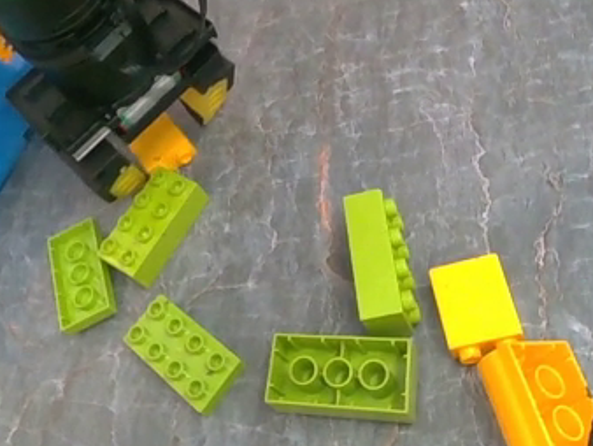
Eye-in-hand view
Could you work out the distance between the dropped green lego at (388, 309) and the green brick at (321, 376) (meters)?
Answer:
Best guess: 0.043 m.
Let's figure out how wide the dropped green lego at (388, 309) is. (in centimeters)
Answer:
roughly 2.5 cm
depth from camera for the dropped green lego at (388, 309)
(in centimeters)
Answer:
Roughly 29.9 cm.
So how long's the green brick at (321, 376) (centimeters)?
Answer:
About 6.6 cm.
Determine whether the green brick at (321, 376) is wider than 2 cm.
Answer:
Yes.
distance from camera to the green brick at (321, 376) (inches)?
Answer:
About 12.1 in.
